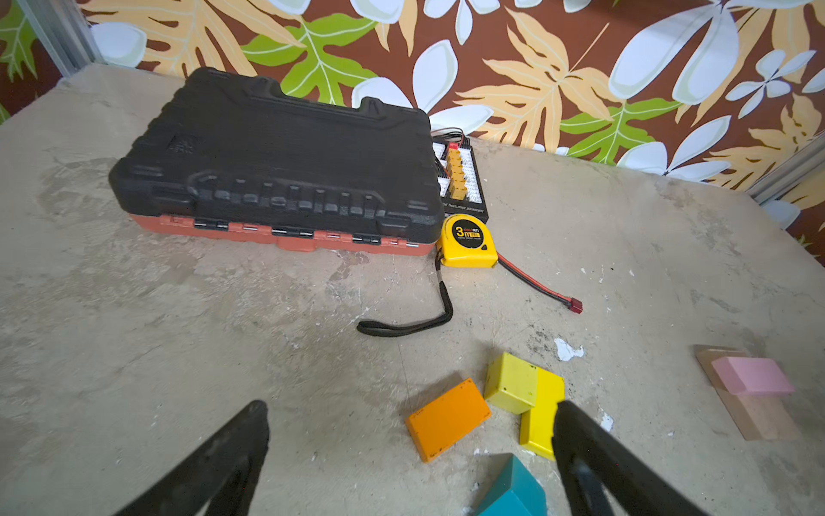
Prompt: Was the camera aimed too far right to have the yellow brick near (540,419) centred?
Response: No

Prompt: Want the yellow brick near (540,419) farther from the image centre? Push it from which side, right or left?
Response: Left

